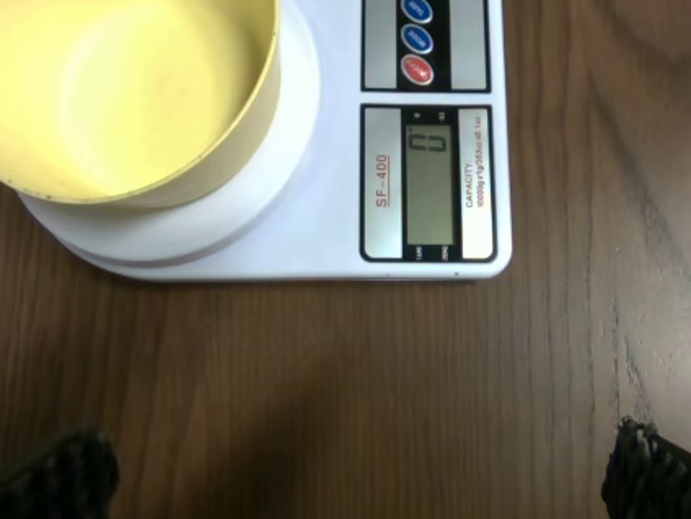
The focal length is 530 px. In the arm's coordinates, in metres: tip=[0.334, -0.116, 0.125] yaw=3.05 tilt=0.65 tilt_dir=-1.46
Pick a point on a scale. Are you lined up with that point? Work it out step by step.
Scale: pixel (365, 198)
Spot straight below the gripper: (408, 408)
Gap right in the picture ≈ -0.015 m
Gap up in the picture ≈ 0.085 m
Picture right, in the arm's axes = (cos(yaw), sin(yaw)) = (cos(3.05), sin(3.05)) = (-0.996, 0.091)
Picture up, in the arm's axes = (-sin(yaw), cos(yaw)) = (-0.091, -0.996)
Move = gap right × picture right + gap up × picture up = -0.015 × (-0.996, 0.091) + 0.085 × (-0.091, -0.996) = (0.007, -0.086) m
Target = tip + move = (0.334, -0.116) + (0.007, -0.086) = (0.341, -0.202) m
Distance to move = √(0.007² + (-0.086)²) = 0.086 m
Lined up (within 0.02 m)? 0.086 ≥ 0.02, so no
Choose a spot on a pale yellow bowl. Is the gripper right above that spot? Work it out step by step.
Pale yellow bowl: pixel (111, 74)
Spot straight below the gripper: (408, 408)
Gap right in the picture ≈ -0.118 m
Gap up in the picture ≈ 0.136 m
Picture right, in the arm's axes = (cos(yaw), sin(yaw)) = (cos(3.05), sin(3.05)) = (-0.996, 0.091)
Picture up, in the arm's axes = (-sin(yaw), cos(yaw)) = (-0.091, -0.996)
Move = gap right × picture right + gap up × picture up = -0.118 × (-0.996, 0.091) + 0.136 × (-0.091, -0.996) = (0.105, -0.146) m
Target = tip + move = (0.334, -0.116) + (0.105, -0.146) = (0.439, -0.262) m
Distance to move = √(0.105² + (-0.146)²) = 0.180 m
Lined up (within 0.02 m)? 0.180 ≥ 0.02, so no
